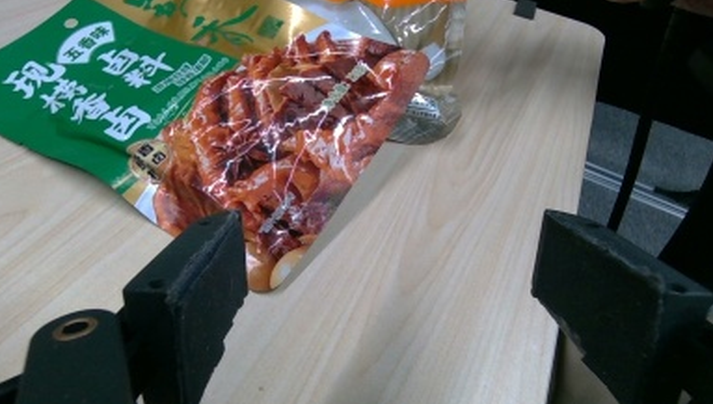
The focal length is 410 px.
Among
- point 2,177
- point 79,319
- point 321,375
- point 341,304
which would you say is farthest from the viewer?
point 2,177

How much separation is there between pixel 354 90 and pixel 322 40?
45 millimetres

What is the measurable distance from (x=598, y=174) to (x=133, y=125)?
4.503ft

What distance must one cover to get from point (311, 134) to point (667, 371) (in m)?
0.17

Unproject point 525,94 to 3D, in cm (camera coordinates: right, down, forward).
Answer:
(13.0, -8.3, 31.2)

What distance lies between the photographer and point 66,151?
8.09 inches

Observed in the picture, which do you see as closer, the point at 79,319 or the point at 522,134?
the point at 79,319

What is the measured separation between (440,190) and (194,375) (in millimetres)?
180

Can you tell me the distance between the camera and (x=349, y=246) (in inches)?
7.73

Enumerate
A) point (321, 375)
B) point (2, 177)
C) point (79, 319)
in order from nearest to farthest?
1. point (79, 319)
2. point (321, 375)
3. point (2, 177)

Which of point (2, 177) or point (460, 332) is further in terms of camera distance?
point (2, 177)

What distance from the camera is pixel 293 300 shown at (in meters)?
0.17

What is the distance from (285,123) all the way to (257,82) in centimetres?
3.1

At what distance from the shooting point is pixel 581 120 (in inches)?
11.72

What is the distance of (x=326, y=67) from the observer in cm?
23.3

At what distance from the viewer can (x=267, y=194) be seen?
0.20 metres

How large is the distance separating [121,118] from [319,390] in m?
0.17

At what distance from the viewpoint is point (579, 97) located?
0.32 meters

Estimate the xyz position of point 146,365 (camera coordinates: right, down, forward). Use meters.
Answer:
(-0.034, 0.027, 0.065)

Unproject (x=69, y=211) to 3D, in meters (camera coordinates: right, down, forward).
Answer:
(-0.135, 0.004, 0.189)

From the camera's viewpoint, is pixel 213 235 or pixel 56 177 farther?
pixel 56 177

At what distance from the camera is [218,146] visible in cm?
20.5

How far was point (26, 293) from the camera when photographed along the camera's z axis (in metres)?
0.16
